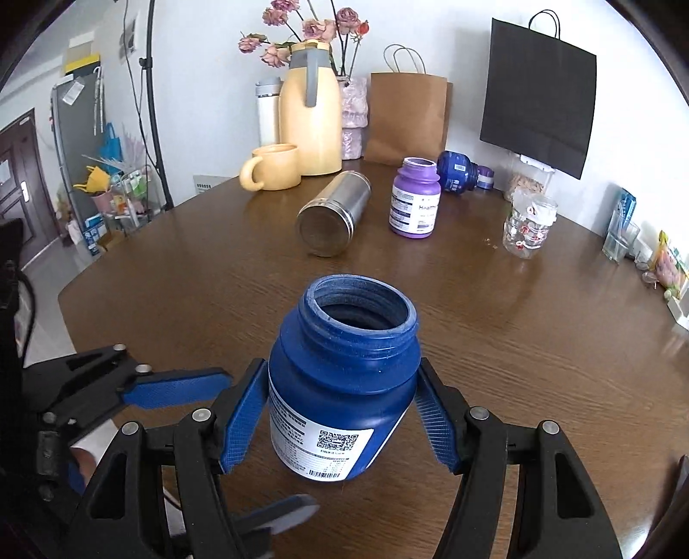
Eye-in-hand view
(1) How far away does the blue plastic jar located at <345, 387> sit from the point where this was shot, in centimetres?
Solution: 7.9
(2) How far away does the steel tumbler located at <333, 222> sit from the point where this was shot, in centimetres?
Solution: 27.0
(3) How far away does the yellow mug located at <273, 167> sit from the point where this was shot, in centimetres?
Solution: 43.3
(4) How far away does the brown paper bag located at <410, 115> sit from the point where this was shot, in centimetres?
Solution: 52.3
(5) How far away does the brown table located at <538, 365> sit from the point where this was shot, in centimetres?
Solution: 18.7
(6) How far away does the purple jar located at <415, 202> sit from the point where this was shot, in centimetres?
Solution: 30.2
